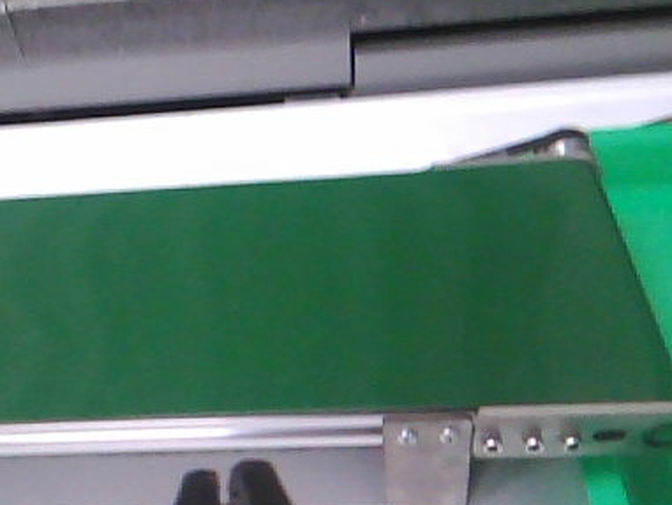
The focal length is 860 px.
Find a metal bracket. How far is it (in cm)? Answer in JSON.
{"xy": [427, 447], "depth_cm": 33.1}
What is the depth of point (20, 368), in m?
0.364
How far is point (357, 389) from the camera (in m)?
0.331
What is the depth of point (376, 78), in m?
0.576
